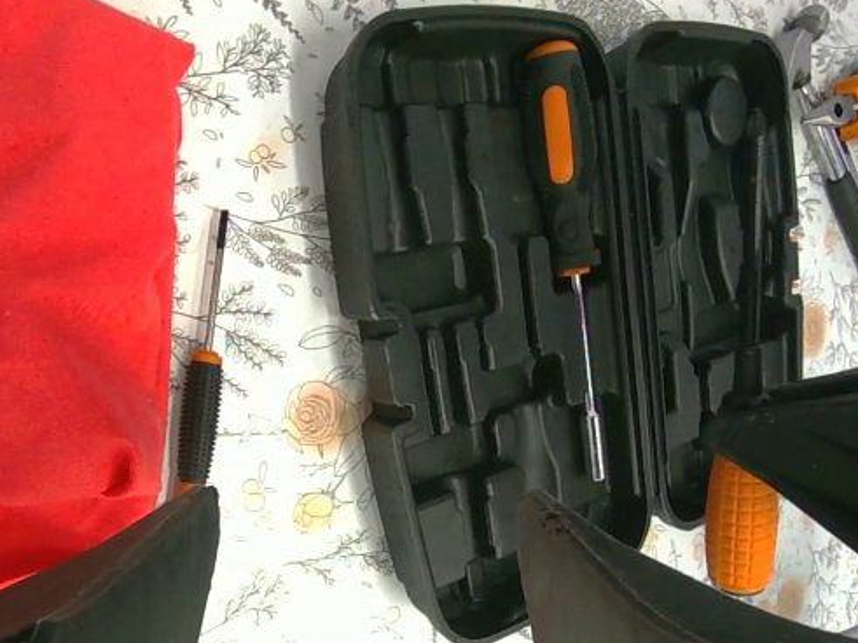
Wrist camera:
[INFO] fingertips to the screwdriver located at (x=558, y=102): 0.216 m
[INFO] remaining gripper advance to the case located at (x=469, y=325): 0.125 m
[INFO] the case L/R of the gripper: Right
